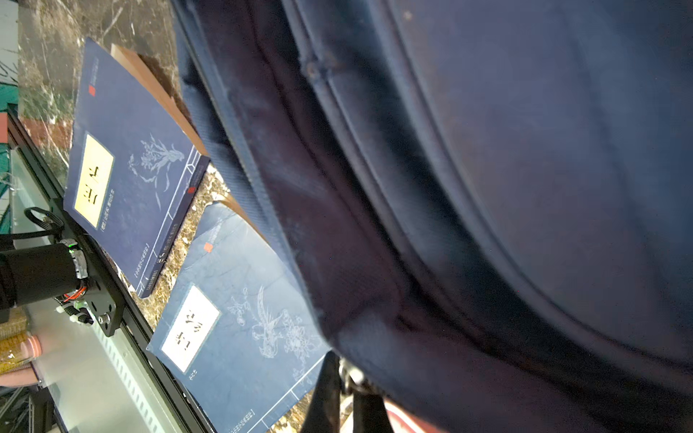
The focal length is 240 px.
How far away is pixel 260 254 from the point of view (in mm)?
164

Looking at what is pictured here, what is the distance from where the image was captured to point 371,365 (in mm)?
76

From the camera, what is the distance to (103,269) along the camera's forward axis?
312 millimetres

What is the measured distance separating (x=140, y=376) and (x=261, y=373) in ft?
0.770

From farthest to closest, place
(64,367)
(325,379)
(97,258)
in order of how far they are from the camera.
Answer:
(64,367) → (97,258) → (325,379)

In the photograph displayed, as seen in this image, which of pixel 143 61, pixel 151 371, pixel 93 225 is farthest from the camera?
pixel 151 371

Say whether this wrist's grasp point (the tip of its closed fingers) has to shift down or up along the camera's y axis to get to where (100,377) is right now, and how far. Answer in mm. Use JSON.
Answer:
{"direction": "down", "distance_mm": 169}

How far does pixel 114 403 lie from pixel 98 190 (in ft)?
1.041

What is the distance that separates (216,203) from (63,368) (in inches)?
23.92

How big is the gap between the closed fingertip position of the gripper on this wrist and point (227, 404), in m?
0.181

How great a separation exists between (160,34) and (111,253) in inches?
8.46

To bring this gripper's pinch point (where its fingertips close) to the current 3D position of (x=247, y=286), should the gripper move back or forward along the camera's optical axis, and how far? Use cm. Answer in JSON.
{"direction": "forward", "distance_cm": 8.0}

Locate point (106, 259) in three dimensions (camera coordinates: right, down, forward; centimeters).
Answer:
(-31.0, 4.3, 31.6)

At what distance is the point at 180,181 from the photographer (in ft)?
0.648

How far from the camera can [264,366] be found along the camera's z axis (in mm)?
182

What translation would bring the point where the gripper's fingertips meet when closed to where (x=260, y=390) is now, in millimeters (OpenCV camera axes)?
(-64, 70, 94)

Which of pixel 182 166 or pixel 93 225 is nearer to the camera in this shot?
pixel 182 166

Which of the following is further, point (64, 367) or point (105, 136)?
point (64, 367)

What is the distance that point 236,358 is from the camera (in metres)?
0.194

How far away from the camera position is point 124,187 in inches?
9.00

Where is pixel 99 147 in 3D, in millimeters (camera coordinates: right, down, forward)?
(-226, -67, 224)

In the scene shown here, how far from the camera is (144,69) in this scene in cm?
20.8

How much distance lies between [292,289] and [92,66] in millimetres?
236

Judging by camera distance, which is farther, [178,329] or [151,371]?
[151,371]

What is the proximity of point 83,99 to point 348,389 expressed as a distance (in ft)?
0.994

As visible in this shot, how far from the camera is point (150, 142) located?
202 millimetres

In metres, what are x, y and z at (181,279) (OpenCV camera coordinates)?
(-0.130, 0.041, 0.194)
